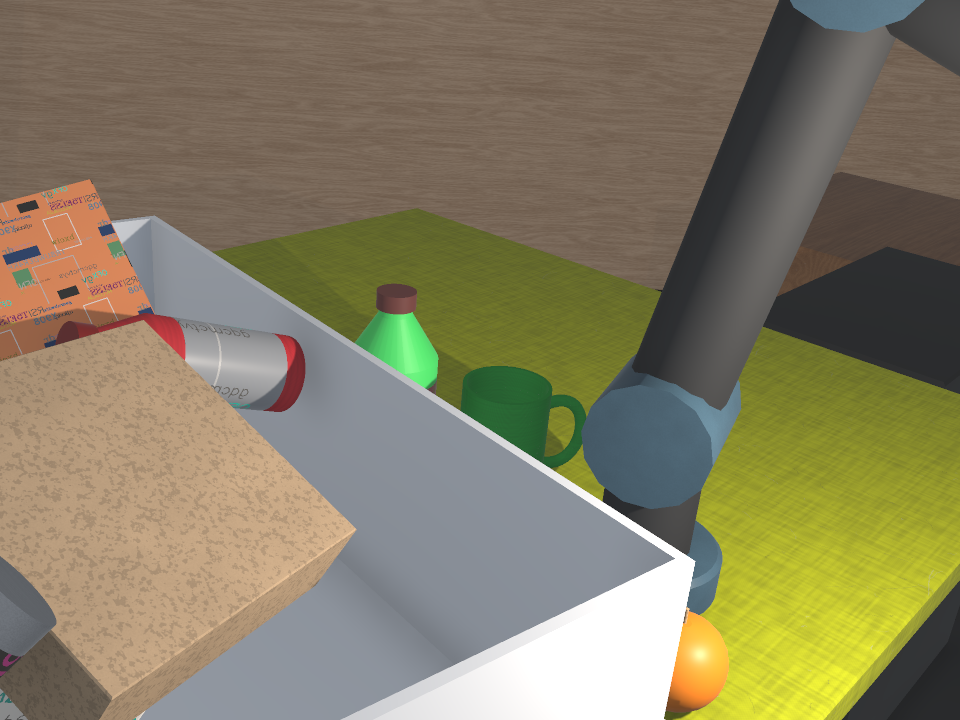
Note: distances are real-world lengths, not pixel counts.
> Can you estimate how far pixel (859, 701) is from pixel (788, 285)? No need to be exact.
Around 1.16 m, point to point.
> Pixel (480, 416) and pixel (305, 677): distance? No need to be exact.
That's roughly 0.25 m.
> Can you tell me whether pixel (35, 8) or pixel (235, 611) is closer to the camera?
It's pixel (235, 611).
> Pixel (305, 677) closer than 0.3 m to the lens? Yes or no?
no
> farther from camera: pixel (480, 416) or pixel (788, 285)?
I think pixel (788, 285).
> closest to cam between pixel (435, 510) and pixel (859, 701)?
Closer: pixel (435, 510)
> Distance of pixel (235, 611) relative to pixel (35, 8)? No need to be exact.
Looks like 3.14 m.
